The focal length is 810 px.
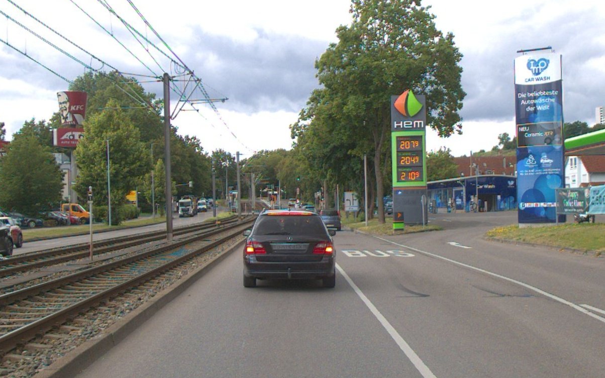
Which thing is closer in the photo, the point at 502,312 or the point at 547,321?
the point at 547,321

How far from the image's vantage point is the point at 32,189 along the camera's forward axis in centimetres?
7587

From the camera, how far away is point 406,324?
10.9m

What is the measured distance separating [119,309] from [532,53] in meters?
28.4

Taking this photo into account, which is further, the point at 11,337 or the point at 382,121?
the point at 382,121

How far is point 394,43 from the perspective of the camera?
5165cm

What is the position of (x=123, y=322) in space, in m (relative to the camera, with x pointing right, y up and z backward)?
(-2.21, -1.58, -10.03)

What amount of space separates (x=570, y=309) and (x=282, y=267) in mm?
4911

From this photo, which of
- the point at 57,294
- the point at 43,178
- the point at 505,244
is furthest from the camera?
the point at 43,178

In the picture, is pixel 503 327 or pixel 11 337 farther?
pixel 503 327

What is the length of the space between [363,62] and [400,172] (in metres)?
6.69

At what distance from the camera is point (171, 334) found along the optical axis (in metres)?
10.1

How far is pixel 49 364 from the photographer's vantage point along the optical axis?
7.32 metres

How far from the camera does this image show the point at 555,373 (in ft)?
25.2

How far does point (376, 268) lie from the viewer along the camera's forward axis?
21.4 metres

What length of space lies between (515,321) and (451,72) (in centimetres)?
4045

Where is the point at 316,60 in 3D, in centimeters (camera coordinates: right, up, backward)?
(89, 776, -5145)

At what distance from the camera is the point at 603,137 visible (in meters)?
54.6

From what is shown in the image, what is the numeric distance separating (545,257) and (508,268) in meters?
3.27

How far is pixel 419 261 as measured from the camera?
24.1 meters

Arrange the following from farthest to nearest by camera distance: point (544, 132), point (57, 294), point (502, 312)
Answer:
point (544, 132) → point (57, 294) → point (502, 312)

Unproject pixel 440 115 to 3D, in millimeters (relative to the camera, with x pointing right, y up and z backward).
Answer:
(9345, 4709, -55075)

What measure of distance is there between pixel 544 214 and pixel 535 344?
91.1 feet
